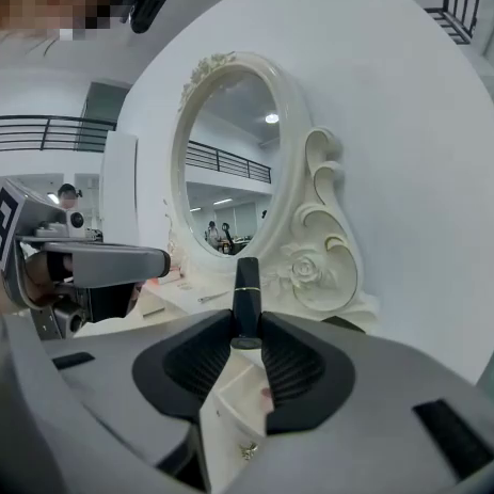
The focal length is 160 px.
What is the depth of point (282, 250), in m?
0.289
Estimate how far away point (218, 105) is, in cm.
44.3
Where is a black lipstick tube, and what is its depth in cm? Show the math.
Position in the image: (247, 296)
Edge pixels: (232, 303), (260, 303)
Apparent span = 260 - 232 = 28 px
Real span ~ 2.0 cm
Depth = focal length * real span / apparent span = 160 * 2.0 / 28 = 11.4 cm
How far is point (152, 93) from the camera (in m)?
0.889
